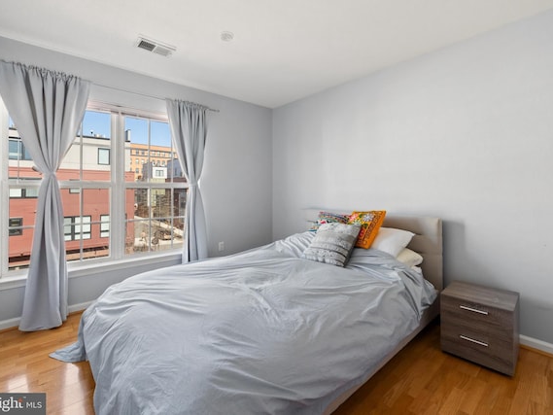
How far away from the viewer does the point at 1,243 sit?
99.0 inches

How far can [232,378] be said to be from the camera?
1018 mm

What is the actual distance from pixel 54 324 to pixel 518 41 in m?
4.49

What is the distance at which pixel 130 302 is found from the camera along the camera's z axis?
5.35ft

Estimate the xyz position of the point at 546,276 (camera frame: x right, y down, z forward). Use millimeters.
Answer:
(1991, 508, 1884)

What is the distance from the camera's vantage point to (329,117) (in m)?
3.35

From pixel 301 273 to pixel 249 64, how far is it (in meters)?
2.17

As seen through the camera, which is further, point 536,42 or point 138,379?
point 536,42

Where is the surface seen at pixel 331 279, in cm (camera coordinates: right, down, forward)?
(41, 52, 194)

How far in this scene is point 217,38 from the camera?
2338 mm

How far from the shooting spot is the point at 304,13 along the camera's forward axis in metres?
1.99

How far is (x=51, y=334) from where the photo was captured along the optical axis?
2.41 metres

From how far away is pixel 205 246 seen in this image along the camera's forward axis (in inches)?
134

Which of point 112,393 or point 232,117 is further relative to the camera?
point 232,117

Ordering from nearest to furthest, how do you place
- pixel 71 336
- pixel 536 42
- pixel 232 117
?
pixel 536 42 < pixel 71 336 < pixel 232 117

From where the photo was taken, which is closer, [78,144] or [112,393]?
[112,393]

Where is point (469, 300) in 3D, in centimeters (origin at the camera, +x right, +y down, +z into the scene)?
(135, 65, 181)

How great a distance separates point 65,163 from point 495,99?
3.96m

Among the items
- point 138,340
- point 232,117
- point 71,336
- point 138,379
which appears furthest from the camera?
point 232,117

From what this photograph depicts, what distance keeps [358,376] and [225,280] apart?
1.05 meters

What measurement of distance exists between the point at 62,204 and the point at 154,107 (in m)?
1.38

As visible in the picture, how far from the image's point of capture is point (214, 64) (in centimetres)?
282

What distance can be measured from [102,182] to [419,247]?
129 inches
